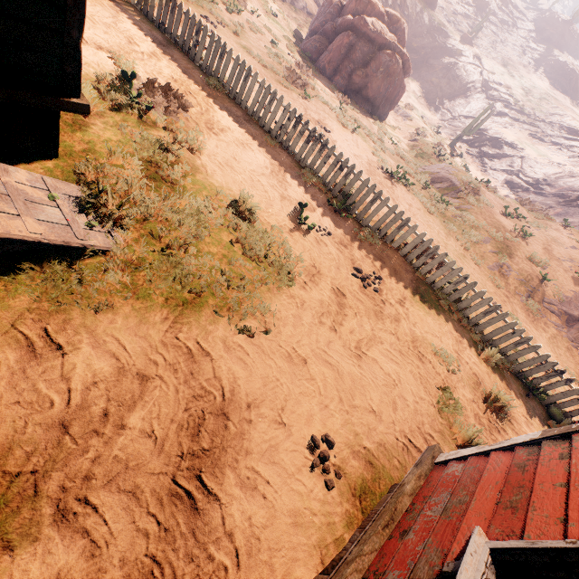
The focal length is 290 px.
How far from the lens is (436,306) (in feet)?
23.5

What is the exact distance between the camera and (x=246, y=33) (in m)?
14.8

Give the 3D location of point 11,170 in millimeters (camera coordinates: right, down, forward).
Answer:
(-2935, -1255, 3055)

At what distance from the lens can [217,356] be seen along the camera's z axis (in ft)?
11.3

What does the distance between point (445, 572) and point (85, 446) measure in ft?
8.79

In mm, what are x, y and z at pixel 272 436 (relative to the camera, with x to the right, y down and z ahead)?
(-188, 1648, 3246)

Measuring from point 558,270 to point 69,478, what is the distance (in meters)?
17.5

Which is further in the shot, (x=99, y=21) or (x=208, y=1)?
(x=208, y=1)

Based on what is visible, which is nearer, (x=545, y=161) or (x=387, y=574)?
(x=387, y=574)

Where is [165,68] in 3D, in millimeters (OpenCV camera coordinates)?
(-3208, -5704, 7465)

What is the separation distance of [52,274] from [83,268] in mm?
296

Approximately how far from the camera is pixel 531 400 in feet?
22.9

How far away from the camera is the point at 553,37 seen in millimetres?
59625

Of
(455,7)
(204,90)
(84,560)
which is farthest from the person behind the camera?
(455,7)

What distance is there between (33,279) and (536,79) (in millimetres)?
79794

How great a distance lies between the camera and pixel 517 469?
7.27ft

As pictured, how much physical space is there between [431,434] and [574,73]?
8577cm

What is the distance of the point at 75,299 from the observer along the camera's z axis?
2.92 m

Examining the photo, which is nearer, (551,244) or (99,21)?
(99,21)

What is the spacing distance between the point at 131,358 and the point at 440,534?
9.74 feet

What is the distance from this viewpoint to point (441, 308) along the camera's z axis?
23.7 feet

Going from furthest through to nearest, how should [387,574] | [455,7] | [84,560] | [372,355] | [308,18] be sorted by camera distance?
[455,7] > [308,18] > [372,355] > [84,560] > [387,574]

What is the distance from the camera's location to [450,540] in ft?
6.25
